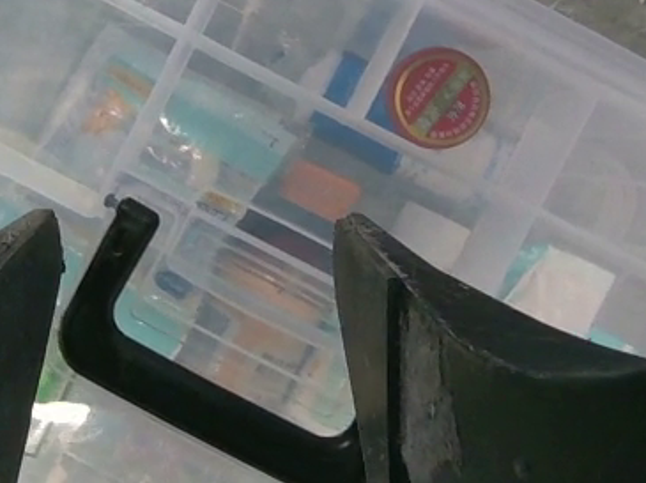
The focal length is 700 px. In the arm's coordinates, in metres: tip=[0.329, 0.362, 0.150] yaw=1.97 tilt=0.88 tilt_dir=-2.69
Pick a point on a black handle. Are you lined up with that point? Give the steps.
Black handle: pixel (324, 466)
Where the gripper would land if lowered vertically: (211, 215)
Offset right in the image ≈ 0.025 m
Offset up in the image ≈ -0.056 m
Image right, in the arm's axes = (cos(yaw), sin(yaw)) = (cos(1.97), sin(1.97)) = (-0.389, 0.921)
Image up, in the arm's axes = (-sin(yaw), cos(yaw)) = (-0.921, -0.389)
Move = offset right * image right + offset up * image up = 0.025 * (-0.389, 0.921) + (-0.056) * (-0.921, -0.389) = (0.042, 0.045) m
Target = tip + move = (0.329, 0.362) + (0.042, 0.045) = (0.371, 0.407) m
Distance to move = sqrt(0.042^2 + 0.045^2) = 0.062 m
Lined up (within 0.02 m)? 0.062 >= 0.02, so no
